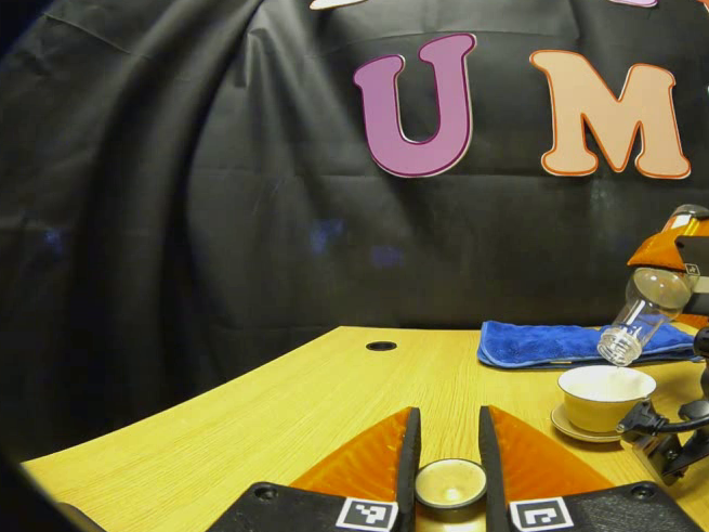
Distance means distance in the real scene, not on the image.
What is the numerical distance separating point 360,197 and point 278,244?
204 mm

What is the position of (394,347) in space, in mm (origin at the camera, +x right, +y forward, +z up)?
(65, 589, -161)

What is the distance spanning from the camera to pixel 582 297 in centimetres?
55.4

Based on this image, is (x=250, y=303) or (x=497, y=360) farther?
(x=250, y=303)

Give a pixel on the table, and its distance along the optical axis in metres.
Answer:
[279, 405], 0.360 metres

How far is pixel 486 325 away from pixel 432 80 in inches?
20.62

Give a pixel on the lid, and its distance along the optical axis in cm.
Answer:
(451,483), 8.9 cm

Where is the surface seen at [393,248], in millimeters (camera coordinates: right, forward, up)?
(76, 679, 39)

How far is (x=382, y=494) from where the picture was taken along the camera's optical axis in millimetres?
83

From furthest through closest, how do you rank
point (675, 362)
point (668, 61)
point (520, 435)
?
point (668, 61), point (675, 362), point (520, 435)

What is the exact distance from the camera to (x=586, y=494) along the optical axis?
0.06m

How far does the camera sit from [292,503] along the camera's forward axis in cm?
7.2

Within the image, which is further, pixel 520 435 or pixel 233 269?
pixel 233 269

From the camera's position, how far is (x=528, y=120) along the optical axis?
545mm

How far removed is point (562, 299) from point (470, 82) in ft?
1.74

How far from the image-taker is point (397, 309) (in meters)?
0.70

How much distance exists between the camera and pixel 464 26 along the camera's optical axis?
22.58 inches

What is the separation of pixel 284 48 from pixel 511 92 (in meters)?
0.56

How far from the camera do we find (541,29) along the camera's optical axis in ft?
1.68
